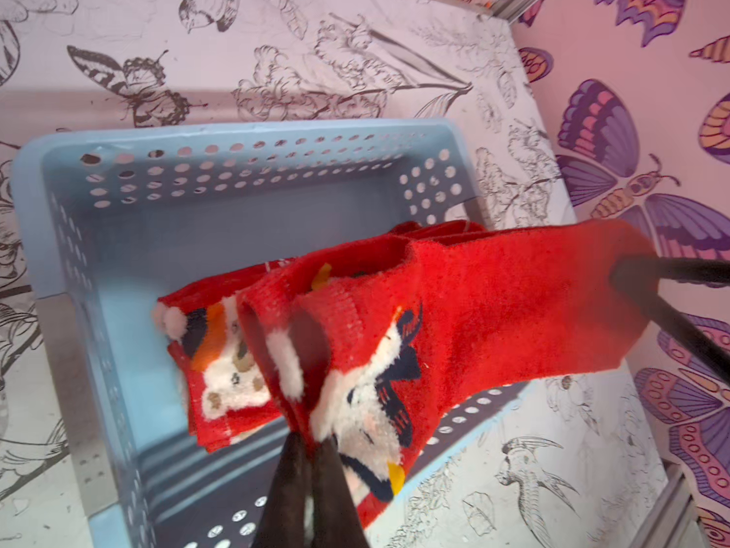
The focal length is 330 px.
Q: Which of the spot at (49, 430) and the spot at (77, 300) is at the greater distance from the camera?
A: the spot at (49, 430)
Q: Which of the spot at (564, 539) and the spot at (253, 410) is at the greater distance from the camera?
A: the spot at (564, 539)
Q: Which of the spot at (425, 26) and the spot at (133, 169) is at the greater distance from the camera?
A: the spot at (425, 26)
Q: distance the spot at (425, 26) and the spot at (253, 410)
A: 48.8 cm
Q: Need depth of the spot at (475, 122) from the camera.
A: 47.0 cm
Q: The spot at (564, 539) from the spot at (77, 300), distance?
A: 50.8 cm
